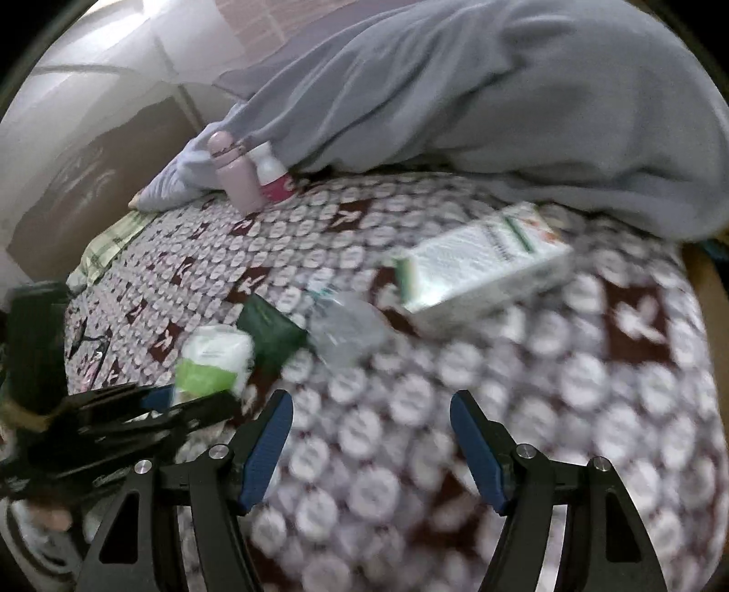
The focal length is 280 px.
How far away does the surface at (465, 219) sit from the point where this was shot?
8.6 in
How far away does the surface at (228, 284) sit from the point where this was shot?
12.7 in
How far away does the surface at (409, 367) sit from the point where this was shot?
6.5 in
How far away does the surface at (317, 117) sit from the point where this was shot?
10.8 in
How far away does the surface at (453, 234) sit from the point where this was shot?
6.5 in
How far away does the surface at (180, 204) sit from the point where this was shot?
29.7 in
